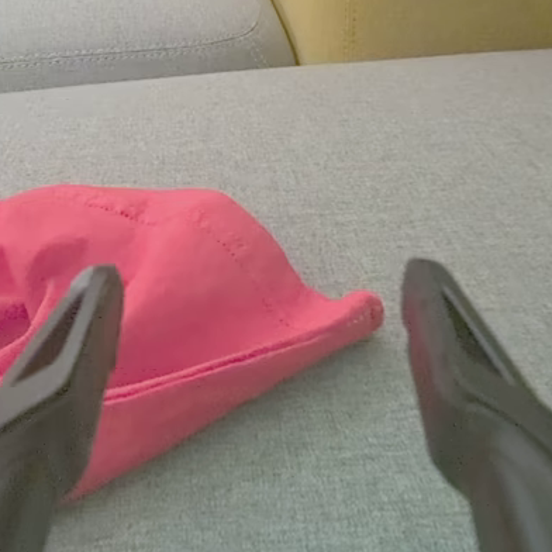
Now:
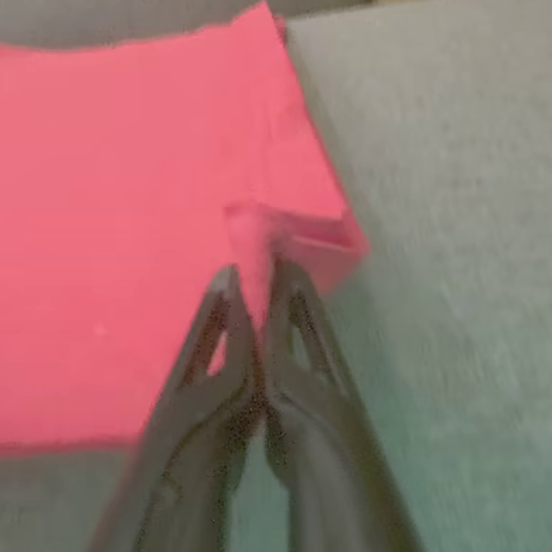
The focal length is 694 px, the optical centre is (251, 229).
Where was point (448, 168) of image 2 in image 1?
[350, 96]
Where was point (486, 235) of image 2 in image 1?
[369, 114]
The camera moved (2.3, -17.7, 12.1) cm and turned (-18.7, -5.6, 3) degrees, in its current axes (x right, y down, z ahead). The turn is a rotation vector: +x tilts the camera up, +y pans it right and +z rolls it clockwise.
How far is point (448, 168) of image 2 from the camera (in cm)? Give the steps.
Same point in image 1: (350, 96)
Lens distortion: small
Corrected for the turn = (350, 96) rotated by (18.7, 5.6, -3) degrees = (424, -178)
Disparity in y = -178 - 168 = -346 px
Pixels from centre = -178 - 229 = -407 px
Depth = (focal length * move down - pixels from centre * move ahead) / disparity = (694 * (-17.7) - (-407) * 12.1) / (-346) = (-12283.8 - (-4924.7)) / (-346) = -7359.1 / (-346) = 21.3 cm
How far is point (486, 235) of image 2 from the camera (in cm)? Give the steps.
Same point in image 1: (369, 114)
Lens distortion: small
Corrected for the turn = (369, 114) rotated by (18.7, 5.6, -3) degrees = (446, -157)
Disparity in y = -157 - 235 = -392 px
Pixels from centre = -157 - 229 = -386 px
Depth = (focal length * move down - pixels from centre * move ahead) / disparity = (694 * (-17.7) - (-386) * 12.1) / (-392) = (-12283.8 - (-4670.6)) / (-392) = -7613.2 / (-392) = 19.4 cm
